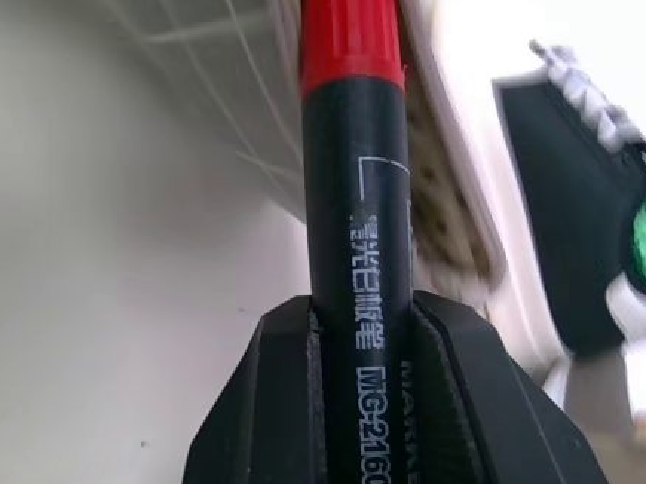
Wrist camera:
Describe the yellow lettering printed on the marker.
The lettering on the marker is white or silvery, not yellow, and includes Chinese characters.
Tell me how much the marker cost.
The photo can't show its price.
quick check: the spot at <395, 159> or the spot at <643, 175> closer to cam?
The spot at <395, 159>.
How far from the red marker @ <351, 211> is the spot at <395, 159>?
1.1 cm.
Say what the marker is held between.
Two black gripper fingers
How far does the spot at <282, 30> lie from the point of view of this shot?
9.8 cm.
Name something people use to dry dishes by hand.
A tea towel
